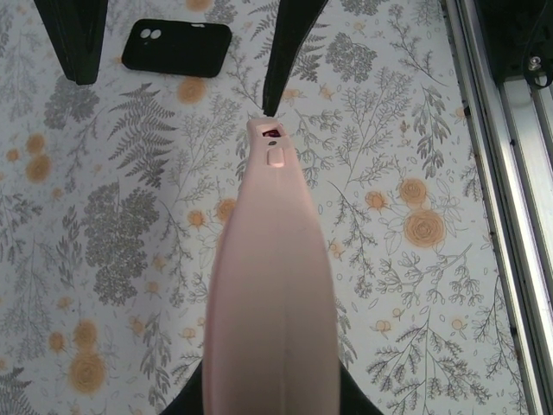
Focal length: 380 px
Depth estimate for the surface at (349, 347), please.
[A] 4 cm
[B] 9 cm
[C] 37 cm
[D] 18 cm
C
What depth does the camera see the surface at (426, 373) at?
[A] 19 cm
[B] 35 cm
B
how far is it the surface at (291, 101) to the surface at (359, 167)
[A] 43 cm
[B] 12 cm
[C] 22 cm
[D] 81 cm
B
Camera distance of the surface at (291, 101)?
[A] 45 cm
[B] 66 cm
A
Range to the surface at (78, 198)?
[A] 31 cm
[B] 21 cm
[C] 48 cm
C
Where along the depth axis is the surface at (441, 21), counting from the camera?
[A] 63 cm
[B] 44 cm
[C] 31 cm
B
Determine whether the surface at (359, 167) is positioned at a distance of less than 20 cm from the camera.
[A] No
[B] Yes
A
Please report the distance between the lens and the surface at (153, 261).
[A] 43 cm
[B] 10 cm
[C] 20 cm
A
